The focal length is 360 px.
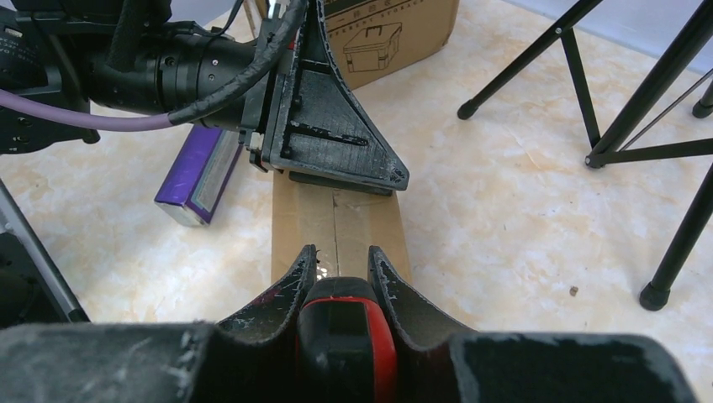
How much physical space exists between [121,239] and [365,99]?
0.346 metres

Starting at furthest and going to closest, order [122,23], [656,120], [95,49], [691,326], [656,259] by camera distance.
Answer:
[656,120] → [656,259] → [691,326] → [95,49] → [122,23]

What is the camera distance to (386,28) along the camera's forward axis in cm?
42.8

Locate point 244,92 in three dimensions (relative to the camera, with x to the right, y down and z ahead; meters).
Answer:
(-0.060, -0.059, 0.192)

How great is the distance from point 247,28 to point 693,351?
69.1cm

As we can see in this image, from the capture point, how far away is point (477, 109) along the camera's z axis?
43.9 cm

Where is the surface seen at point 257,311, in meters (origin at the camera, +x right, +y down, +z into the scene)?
(-0.022, 0.024, 0.082)

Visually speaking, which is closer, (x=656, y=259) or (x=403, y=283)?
(x=403, y=283)

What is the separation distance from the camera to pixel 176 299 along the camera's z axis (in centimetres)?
37.5

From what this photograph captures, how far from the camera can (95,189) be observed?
459 millimetres

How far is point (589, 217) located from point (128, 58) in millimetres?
422

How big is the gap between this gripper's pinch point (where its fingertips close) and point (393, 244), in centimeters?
10.4

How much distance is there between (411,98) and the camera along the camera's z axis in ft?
1.587

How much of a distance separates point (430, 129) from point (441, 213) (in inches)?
4.69

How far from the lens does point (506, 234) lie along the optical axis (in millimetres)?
377

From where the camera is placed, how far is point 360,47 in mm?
423

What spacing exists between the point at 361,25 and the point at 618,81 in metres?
0.343

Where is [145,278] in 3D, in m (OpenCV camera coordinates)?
(-0.228, 0.081, 0.390)

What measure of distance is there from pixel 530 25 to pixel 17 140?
606mm

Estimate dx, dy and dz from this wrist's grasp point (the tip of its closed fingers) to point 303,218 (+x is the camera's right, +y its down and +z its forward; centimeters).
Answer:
(-3.4, -1.0, 11.3)

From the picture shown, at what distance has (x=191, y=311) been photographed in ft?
1.207

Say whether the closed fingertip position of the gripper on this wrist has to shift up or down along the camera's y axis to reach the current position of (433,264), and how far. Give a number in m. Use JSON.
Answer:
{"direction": "down", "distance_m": 0.040}

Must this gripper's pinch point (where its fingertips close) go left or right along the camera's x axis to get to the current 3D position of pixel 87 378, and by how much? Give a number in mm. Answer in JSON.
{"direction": "left", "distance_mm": 19}

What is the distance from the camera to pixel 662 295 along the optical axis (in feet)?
1.022

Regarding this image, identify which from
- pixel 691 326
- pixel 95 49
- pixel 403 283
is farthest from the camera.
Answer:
pixel 691 326

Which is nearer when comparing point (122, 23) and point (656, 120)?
point (122, 23)
